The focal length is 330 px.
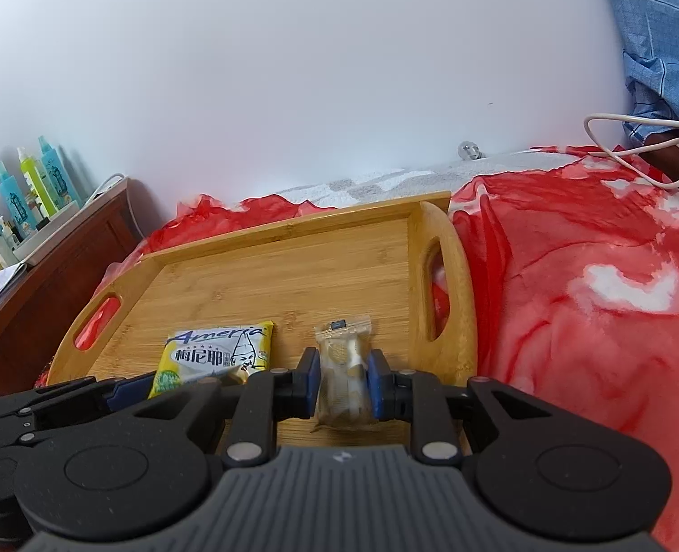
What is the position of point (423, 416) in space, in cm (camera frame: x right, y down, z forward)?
(1.9, 3.2, 7.1)

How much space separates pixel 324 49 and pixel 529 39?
32.0 centimetres

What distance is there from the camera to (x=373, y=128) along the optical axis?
19.45 inches

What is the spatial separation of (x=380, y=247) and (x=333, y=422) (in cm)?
16.4

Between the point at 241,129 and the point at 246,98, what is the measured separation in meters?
0.057

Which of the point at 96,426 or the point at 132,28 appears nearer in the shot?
the point at 96,426

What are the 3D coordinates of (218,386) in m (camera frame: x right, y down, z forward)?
(-0.034, 0.031, 0.086)

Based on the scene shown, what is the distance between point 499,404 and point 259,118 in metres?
0.553

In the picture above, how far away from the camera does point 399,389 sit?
9.6 cm

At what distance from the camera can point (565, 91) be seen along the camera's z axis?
387 mm

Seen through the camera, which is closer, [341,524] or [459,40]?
[341,524]

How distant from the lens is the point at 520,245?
0.236 metres

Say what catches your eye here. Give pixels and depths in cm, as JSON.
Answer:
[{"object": "tray", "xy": [303, 222], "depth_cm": 32.3}, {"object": "yellow packet", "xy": [217, 354], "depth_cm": 18.4}, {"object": "red-and-white bedspread", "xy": [572, 325], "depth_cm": 15.9}]

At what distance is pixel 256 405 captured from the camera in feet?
0.245

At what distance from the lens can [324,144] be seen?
0.522 m

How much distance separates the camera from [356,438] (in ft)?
0.460

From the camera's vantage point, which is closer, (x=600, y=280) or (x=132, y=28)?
(x=600, y=280)

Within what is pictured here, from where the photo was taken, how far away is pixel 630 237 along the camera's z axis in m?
0.207
